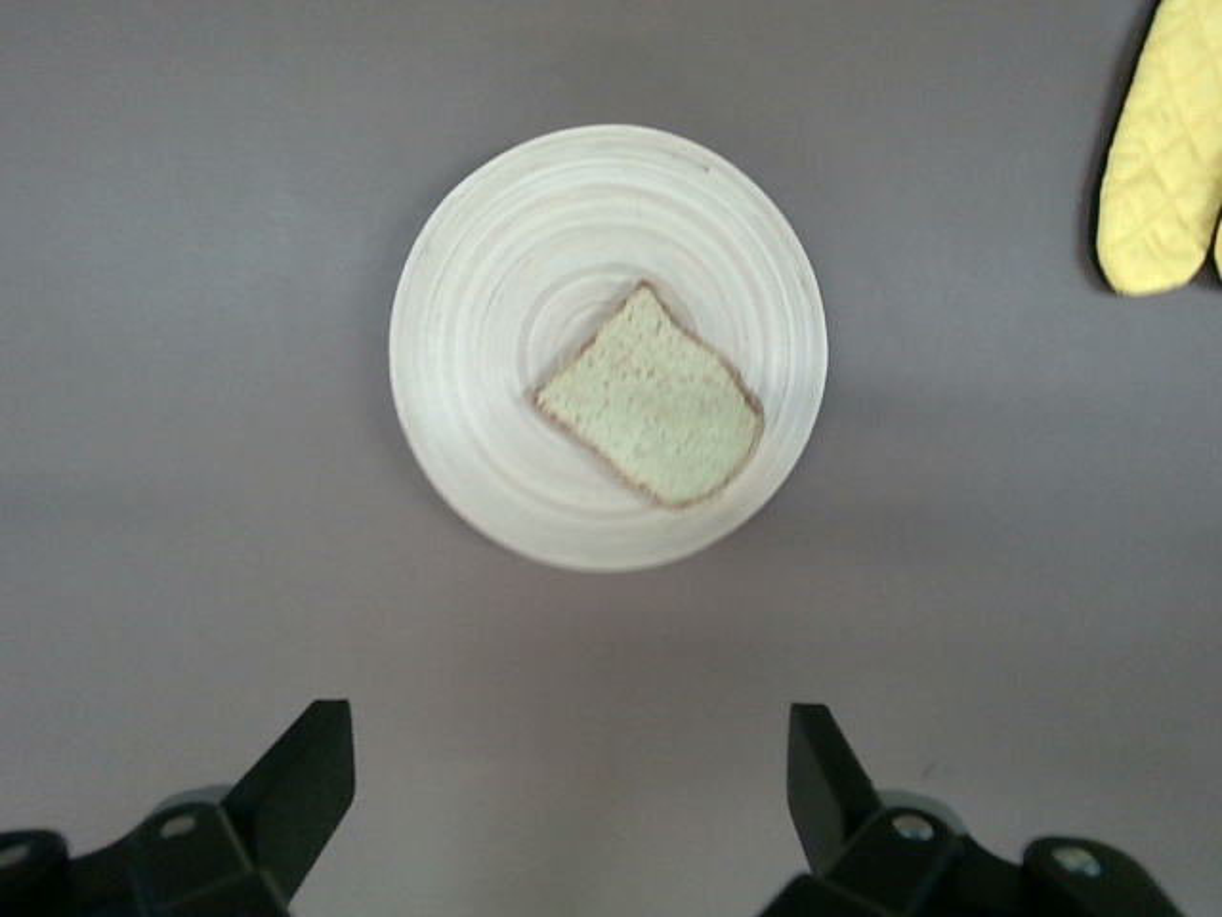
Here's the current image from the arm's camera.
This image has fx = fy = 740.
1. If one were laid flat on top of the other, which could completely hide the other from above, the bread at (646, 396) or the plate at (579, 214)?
the plate
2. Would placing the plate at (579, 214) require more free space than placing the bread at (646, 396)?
yes
